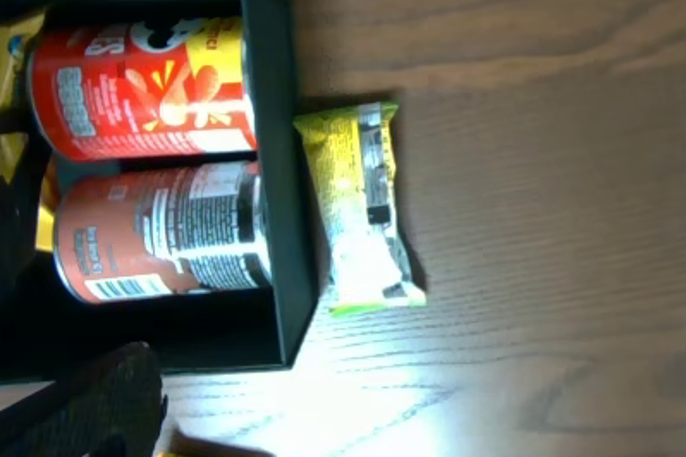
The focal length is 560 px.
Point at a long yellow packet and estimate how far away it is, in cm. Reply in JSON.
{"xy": [346, 133], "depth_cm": 30.4}
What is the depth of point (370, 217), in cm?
30.9
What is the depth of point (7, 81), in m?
0.249
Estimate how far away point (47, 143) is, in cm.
26.7
